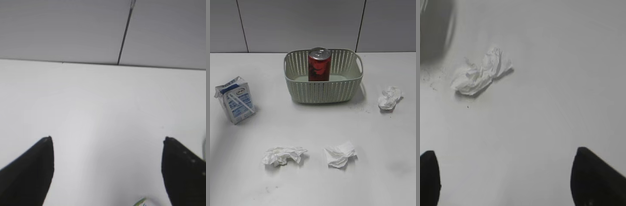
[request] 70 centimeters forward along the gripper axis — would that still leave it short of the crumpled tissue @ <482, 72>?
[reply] No.
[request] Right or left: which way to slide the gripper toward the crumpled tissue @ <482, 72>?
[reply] Should be left.
